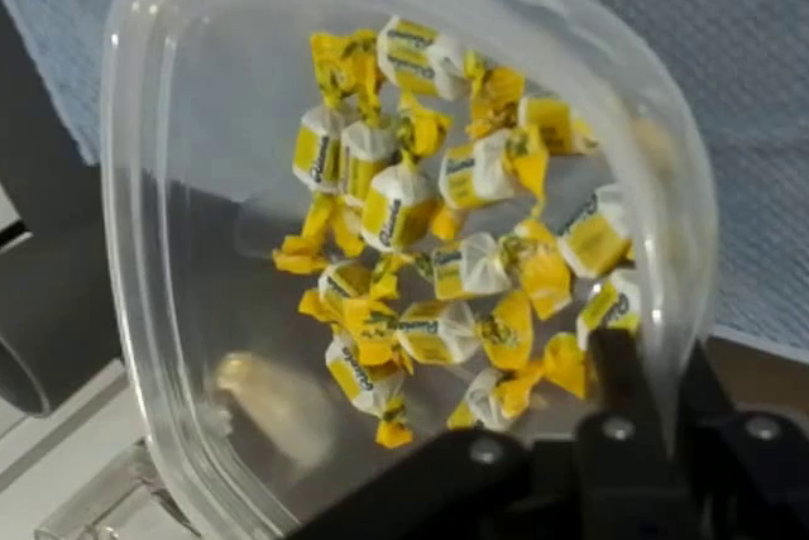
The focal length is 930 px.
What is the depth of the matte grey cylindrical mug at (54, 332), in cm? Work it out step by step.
Real size ≈ 8.5 cm
Opposite edges: (4, 249), (84, 382)
Size in the image = √((84 − 4)² + (382 − 249)²) = 155 px
Distance from the camera = focal length × real size / size in the image = 930 × 8.5 / 155 = 51.0 cm
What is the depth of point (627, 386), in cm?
14.4
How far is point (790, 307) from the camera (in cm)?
31.0
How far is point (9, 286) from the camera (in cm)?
48.7
